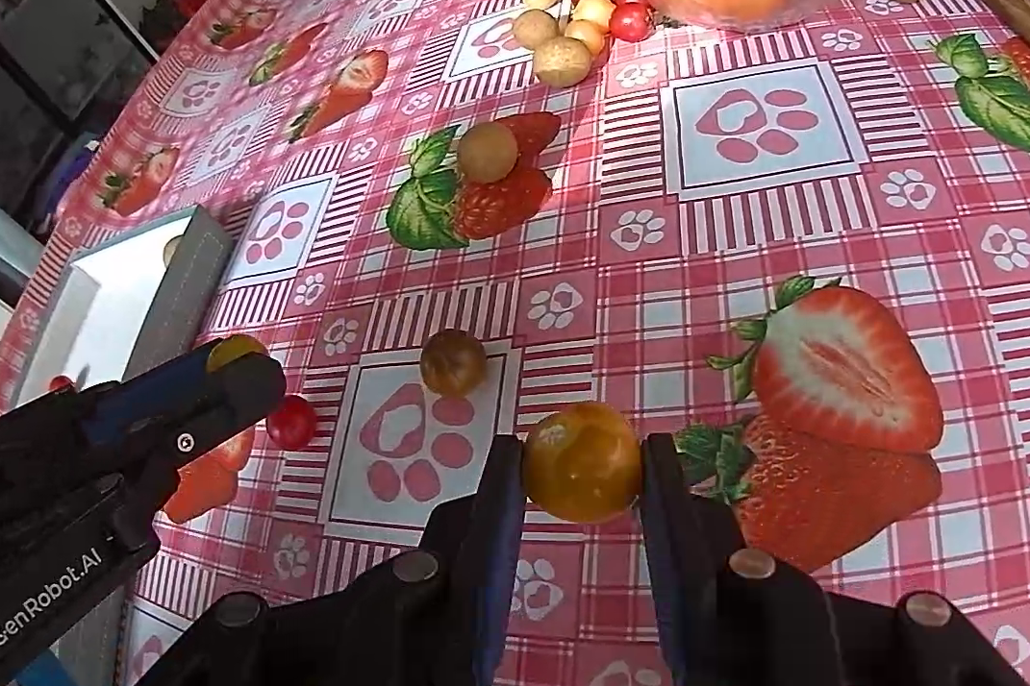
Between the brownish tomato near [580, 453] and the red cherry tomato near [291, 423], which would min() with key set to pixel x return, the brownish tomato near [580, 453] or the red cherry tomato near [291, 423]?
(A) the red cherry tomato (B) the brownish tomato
A
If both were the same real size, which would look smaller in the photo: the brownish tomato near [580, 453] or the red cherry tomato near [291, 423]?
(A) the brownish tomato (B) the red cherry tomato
B
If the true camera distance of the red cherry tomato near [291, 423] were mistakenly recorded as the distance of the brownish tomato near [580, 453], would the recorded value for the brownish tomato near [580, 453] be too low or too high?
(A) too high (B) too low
A
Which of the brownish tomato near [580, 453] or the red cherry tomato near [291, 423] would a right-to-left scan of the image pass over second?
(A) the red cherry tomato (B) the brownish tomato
A
